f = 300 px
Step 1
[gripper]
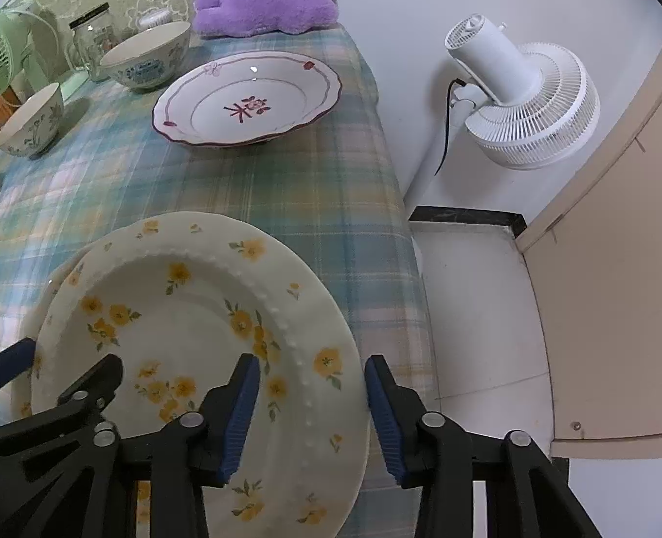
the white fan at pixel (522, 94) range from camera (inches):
13.6
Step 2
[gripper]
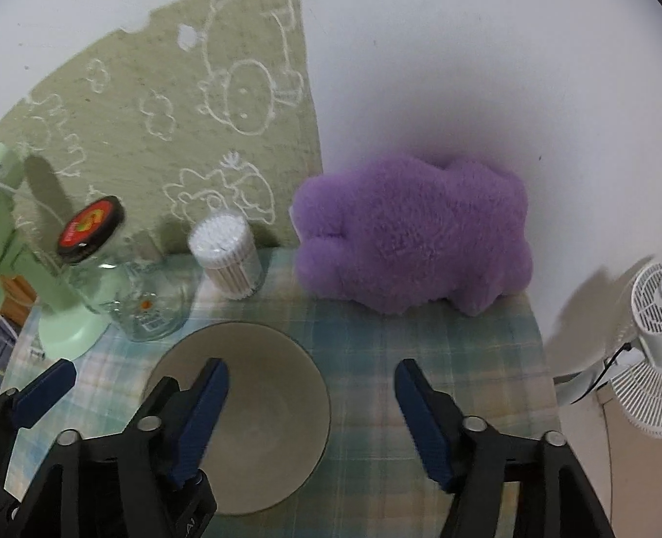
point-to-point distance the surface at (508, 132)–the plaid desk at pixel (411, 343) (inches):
8.5
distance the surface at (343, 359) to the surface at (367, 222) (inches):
4.5
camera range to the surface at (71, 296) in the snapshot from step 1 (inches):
4.3
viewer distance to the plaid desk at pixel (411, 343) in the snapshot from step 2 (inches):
9.7
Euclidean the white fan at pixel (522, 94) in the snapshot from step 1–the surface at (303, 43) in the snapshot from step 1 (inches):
13.6
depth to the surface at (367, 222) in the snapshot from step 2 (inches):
9.1
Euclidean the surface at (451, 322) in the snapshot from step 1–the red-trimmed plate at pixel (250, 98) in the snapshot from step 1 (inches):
35.3
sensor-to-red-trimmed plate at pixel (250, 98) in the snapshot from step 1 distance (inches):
10.2
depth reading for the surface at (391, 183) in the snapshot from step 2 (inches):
8.7
